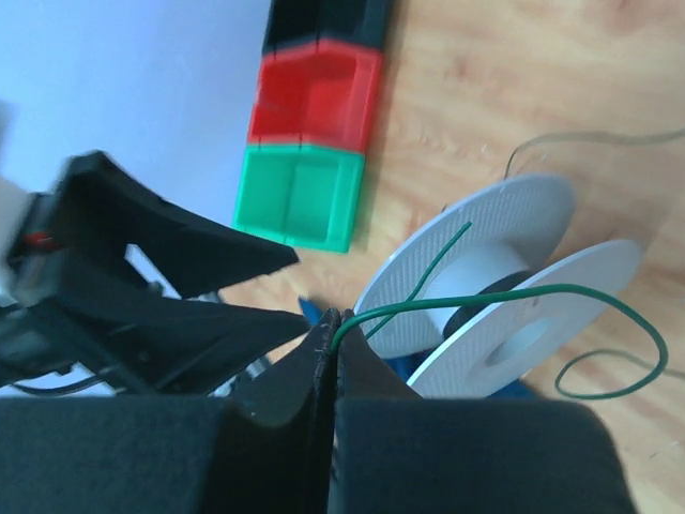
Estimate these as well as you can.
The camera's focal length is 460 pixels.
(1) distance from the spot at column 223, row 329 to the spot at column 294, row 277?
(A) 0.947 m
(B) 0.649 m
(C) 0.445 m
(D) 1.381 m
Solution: C
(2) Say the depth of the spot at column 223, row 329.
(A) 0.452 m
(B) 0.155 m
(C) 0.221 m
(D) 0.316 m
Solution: C
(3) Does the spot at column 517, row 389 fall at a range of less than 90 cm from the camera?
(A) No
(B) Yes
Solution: B
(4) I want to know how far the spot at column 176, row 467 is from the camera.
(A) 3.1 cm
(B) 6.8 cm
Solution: A
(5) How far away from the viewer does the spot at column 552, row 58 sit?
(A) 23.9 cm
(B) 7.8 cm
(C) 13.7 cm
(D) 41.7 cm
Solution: D
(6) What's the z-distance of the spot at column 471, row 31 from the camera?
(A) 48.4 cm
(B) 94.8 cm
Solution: A
